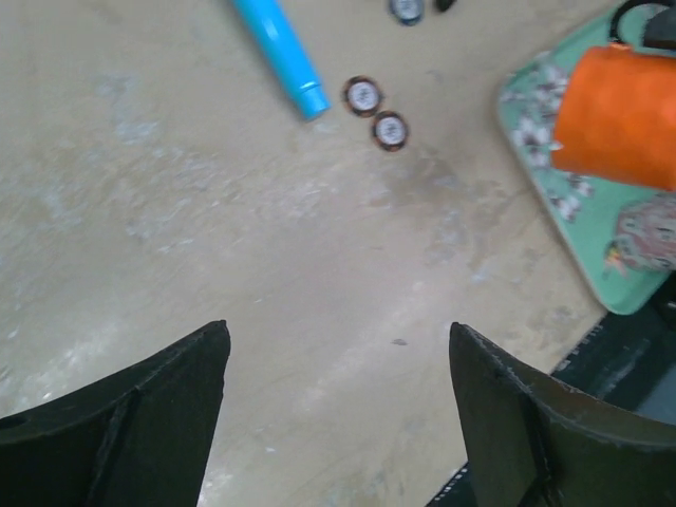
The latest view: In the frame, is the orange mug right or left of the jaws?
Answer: Right
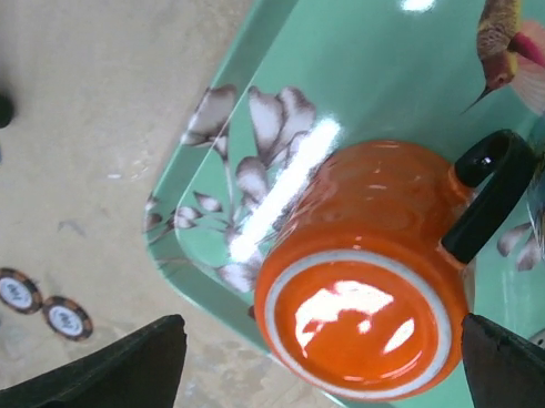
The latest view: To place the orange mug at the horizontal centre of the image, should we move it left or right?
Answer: Left
